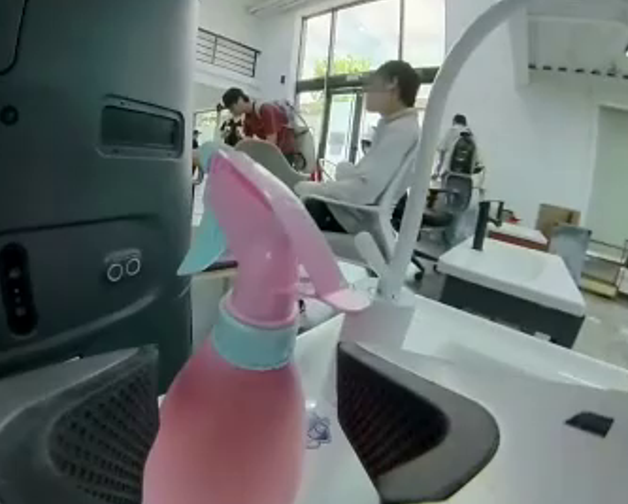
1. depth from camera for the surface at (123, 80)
Approximately 218 millimetres
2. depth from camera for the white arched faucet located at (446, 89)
Approximately 200 millimetres
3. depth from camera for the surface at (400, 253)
Approximately 249 millimetres
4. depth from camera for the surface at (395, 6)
Approximately 4538 millimetres
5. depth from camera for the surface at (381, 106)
Approximately 1153 millimetres
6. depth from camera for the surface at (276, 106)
Approximately 2209 millimetres
